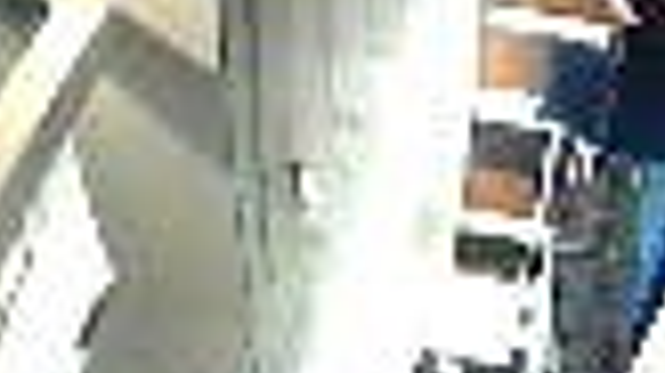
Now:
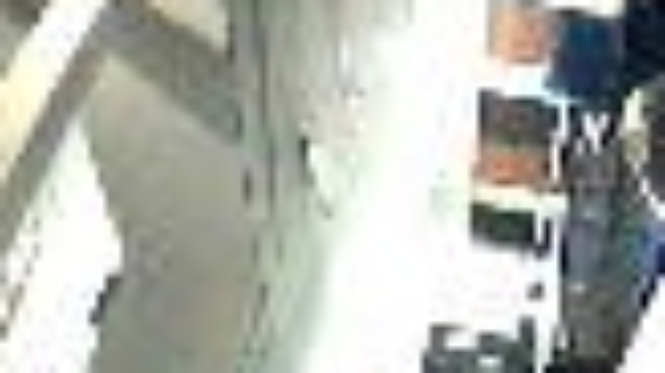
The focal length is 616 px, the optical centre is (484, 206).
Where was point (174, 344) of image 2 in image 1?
[162, 368]
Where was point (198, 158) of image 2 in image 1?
[190, 180]
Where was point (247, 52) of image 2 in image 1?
[240, 75]
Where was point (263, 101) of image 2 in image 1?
[255, 124]
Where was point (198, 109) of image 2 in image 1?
[190, 131]
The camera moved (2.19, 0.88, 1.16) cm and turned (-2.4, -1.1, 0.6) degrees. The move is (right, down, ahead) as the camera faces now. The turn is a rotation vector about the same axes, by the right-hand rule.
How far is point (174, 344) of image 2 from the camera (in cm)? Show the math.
In image 1: (162, 368)
Lens distortion: too large to triangulate
Depth by eye ≈ 438.6 cm
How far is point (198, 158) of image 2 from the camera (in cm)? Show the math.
In image 1: (190, 180)
Lens distortion: too large to triangulate
Depth by eye ≈ 401.6 cm
